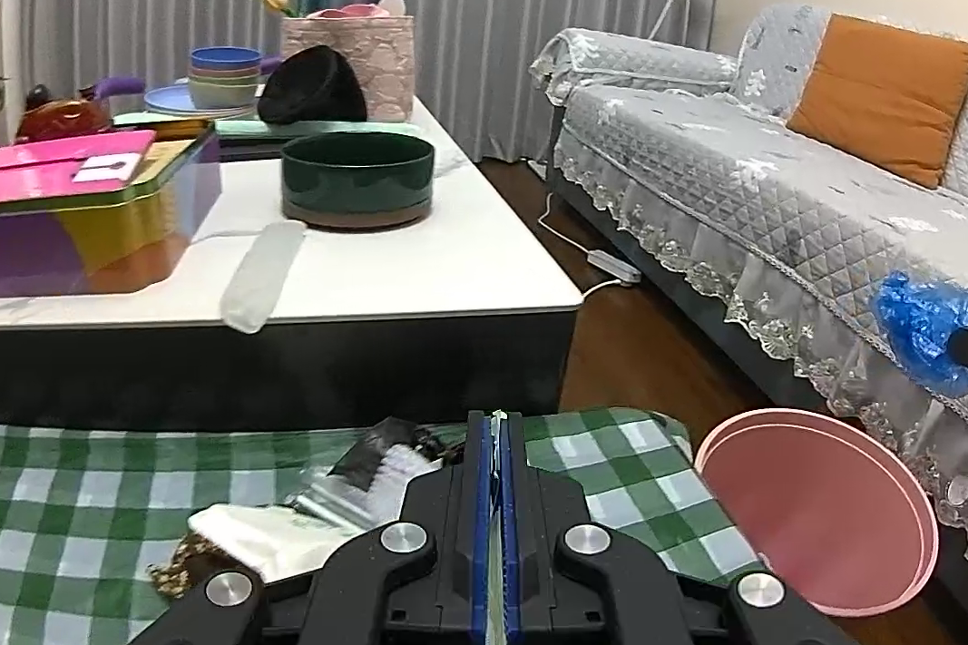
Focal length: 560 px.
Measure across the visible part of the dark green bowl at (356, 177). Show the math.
True size ≈ 13.7 cm
Opposite edges: (280, 178), (435, 178)
Size in the image = 435 − 280 = 155 px
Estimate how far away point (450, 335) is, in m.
0.37
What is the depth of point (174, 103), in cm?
72.1
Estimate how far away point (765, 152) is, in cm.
103.6
